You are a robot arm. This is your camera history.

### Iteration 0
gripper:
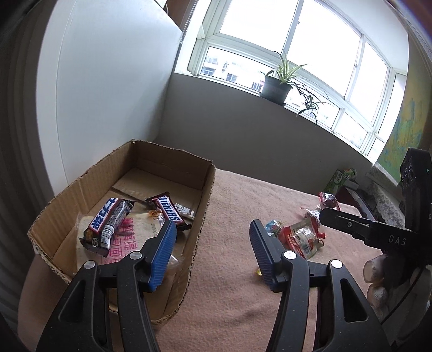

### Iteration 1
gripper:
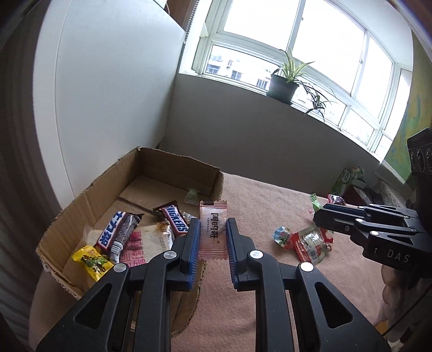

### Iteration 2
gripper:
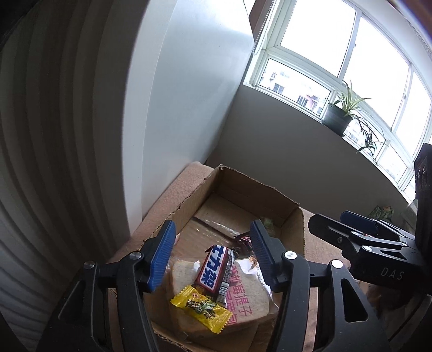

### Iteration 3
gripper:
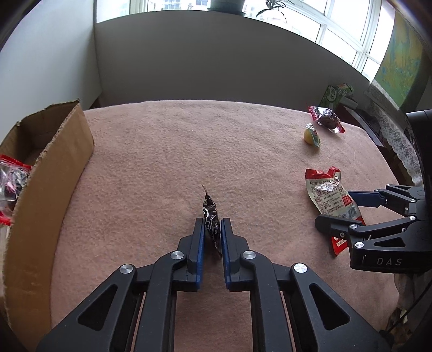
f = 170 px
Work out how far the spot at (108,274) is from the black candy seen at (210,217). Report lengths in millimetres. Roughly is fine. 93
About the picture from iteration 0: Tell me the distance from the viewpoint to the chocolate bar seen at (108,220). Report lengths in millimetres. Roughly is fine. 139
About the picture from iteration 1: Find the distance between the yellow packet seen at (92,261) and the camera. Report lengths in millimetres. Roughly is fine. 105
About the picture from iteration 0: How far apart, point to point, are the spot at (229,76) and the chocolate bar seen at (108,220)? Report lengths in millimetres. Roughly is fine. 1515
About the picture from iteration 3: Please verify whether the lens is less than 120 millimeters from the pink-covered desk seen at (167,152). no
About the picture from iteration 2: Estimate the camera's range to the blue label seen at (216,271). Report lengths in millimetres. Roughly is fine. 140
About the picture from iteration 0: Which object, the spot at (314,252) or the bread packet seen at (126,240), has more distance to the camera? spot at (314,252)
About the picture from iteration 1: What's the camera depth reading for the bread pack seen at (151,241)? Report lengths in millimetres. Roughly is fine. 166
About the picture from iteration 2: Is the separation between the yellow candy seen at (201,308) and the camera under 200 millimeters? yes
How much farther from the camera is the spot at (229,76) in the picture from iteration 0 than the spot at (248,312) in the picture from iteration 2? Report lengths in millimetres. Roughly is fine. 1160
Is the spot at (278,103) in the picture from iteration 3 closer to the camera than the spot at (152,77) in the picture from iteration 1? no
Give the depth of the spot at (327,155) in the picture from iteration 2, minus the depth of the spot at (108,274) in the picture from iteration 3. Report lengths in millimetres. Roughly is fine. 572
